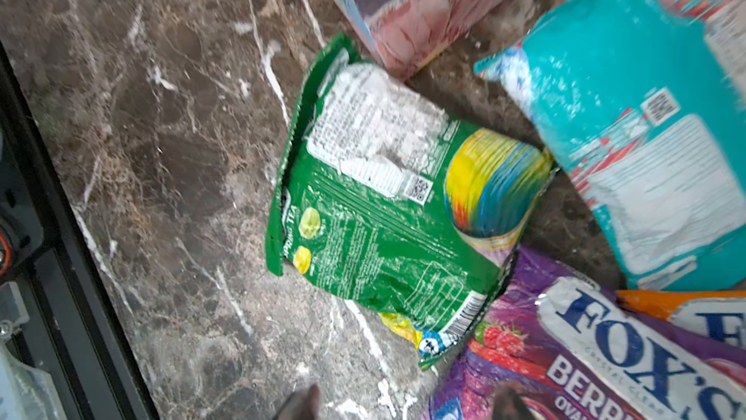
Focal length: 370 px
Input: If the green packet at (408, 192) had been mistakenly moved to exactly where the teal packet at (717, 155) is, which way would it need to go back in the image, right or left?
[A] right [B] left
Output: B
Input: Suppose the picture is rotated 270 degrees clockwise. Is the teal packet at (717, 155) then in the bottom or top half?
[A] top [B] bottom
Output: A
